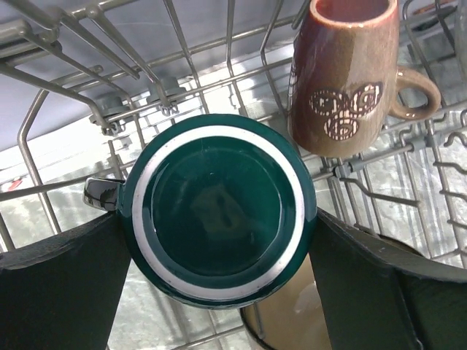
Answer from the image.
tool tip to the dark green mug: 0.8 in
